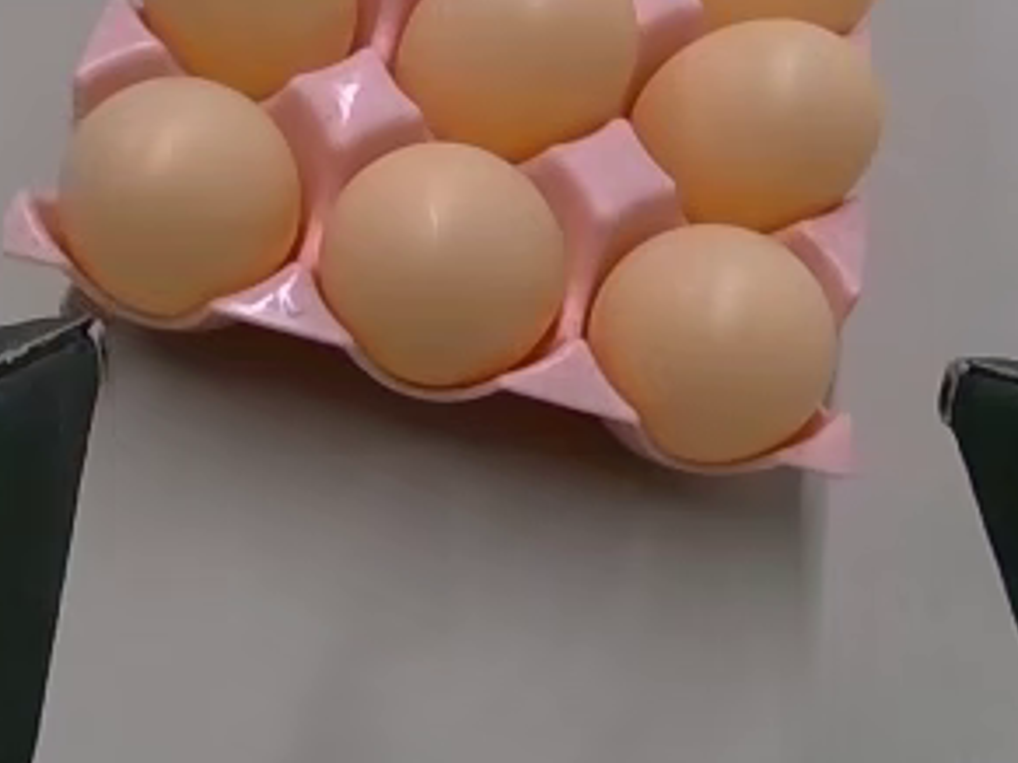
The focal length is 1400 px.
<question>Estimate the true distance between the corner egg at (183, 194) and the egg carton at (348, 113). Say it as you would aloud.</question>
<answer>four centimetres</answer>
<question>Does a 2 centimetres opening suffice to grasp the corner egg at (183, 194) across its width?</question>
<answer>no</answer>
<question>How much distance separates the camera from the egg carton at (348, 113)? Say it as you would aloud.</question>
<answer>twenty-three centimetres</answer>
